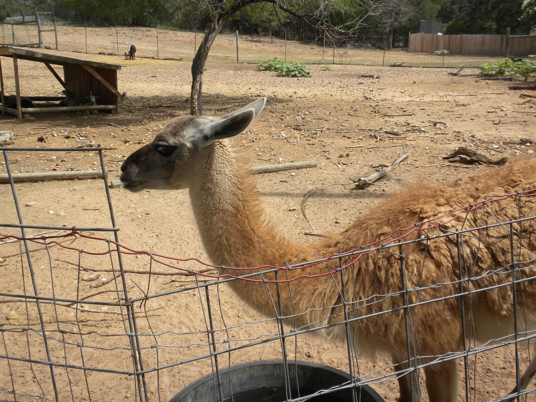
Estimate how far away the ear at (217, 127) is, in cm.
162.0
